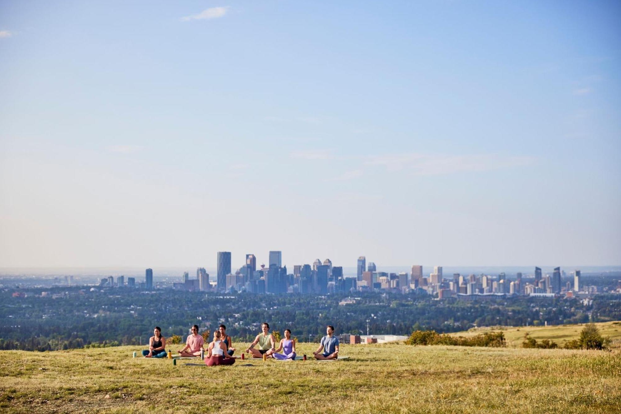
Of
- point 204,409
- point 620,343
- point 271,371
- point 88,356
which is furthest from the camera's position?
point 620,343

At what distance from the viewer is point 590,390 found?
51.0 feet

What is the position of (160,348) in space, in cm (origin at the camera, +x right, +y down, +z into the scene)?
(-563, 531, 2391)

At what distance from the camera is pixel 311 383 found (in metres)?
17.8

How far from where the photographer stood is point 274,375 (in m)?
19.4

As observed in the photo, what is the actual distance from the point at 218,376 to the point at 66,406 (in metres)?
4.92

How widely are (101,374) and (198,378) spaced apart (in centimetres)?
328

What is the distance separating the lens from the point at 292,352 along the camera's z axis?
24.0 metres

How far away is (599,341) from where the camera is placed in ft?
134

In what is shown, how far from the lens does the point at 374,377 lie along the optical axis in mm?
19574

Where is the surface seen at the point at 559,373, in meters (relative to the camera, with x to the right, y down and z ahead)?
(7.75, 5.19, 19.88)

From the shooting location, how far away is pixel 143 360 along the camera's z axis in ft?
75.7

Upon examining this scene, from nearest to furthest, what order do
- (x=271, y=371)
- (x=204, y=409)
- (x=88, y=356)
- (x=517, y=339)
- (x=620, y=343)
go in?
1. (x=204, y=409)
2. (x=271, y=371)
3. (x=88, y=356)
4. (x=620, y=343)
5. (x=517, y=339)

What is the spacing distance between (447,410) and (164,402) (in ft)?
21.8

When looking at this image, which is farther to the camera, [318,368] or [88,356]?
[88,356]

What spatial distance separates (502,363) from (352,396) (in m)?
9.20

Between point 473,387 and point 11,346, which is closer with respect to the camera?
point 473,387

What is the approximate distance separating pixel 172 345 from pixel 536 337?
59.4 meters

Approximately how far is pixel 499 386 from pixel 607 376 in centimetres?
385

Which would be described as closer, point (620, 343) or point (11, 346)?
point (620, 343)

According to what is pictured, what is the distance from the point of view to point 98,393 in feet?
53.5

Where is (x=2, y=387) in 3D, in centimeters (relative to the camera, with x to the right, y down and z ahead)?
(-804, 472, 1666)

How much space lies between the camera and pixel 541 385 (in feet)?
56.3
